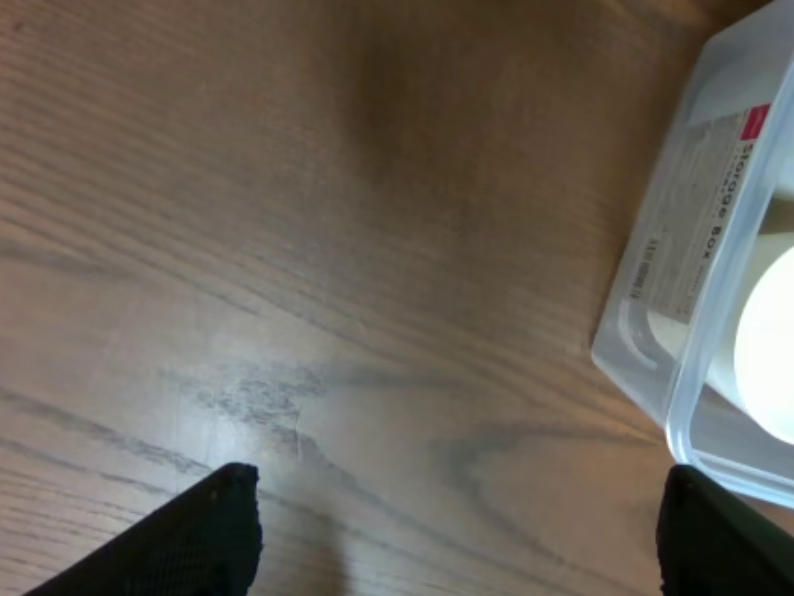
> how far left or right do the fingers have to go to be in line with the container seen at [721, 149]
right 9.8 centimetres
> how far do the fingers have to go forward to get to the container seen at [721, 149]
14.7 centimetres
